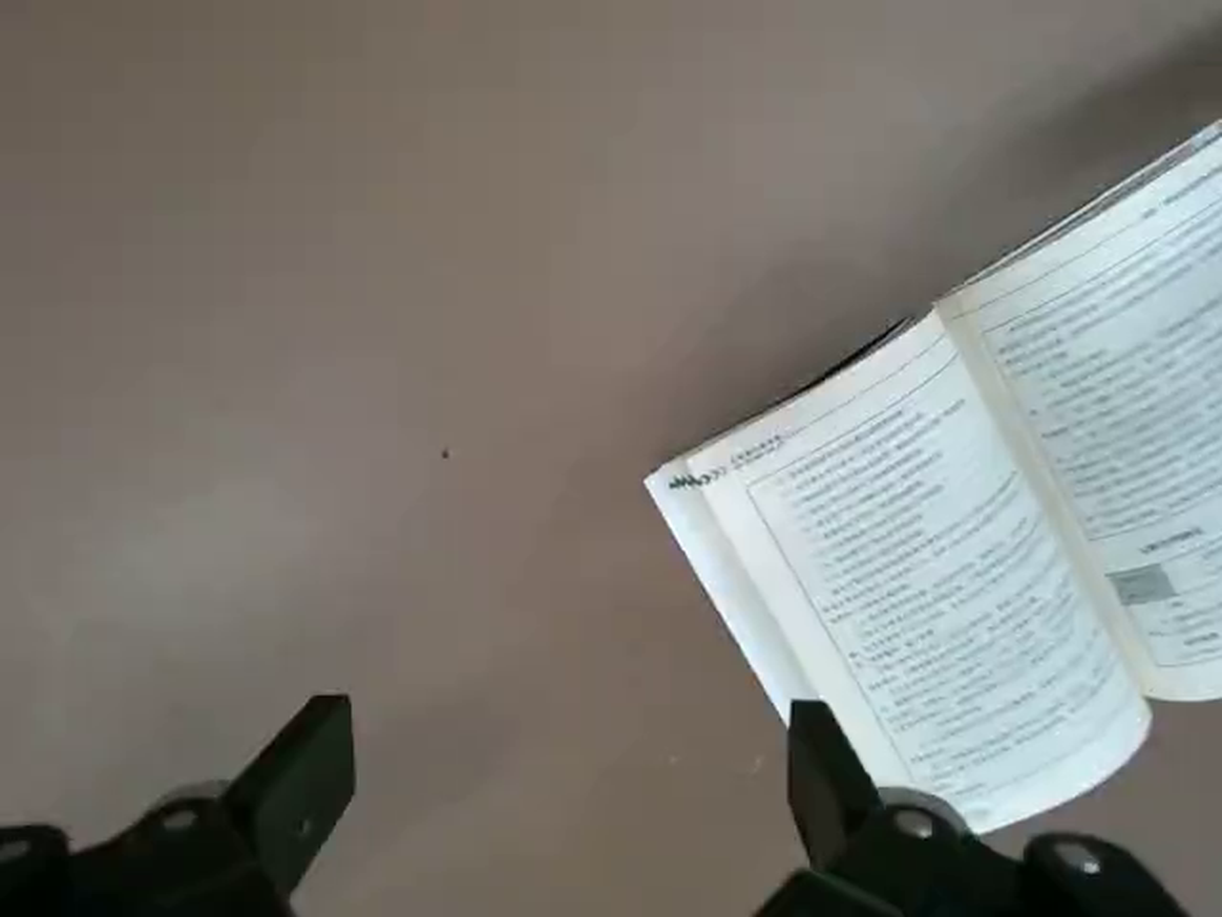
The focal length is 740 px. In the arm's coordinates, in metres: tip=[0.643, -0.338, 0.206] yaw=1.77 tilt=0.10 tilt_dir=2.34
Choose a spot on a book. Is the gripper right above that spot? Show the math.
Book: at (961, 543)
Spot straight below the gripper: (569, 540)
Offset right in the image: about 0.180 m
Offset up in the image: about 0.002 m
Image right, in the arm's axes = (cos(yaw), sin(yaw)) = (cos(1.77), sin(1.77)) = (-0.198, 0.980)
Image up, in the arm's axes = (-sin(yaw), cos(yaw)) = (-0.980, -0.198)
Move = offset right * image right + offset up * image up = 0.180 * (-0.198, 0.980) + 0.002 * (-0.980, -0.198) = (-0.038, 0.176) m
New position = tip + move = (0.643, -0.338) + (-0.038, 0.176) = (0.605, -0.162) m
Length of the move = sqrt((-0.038)^2 + 0.176^2) = 0.180 m
Lined up (within 0.02 m)? 0.180 >= 0.02, so no
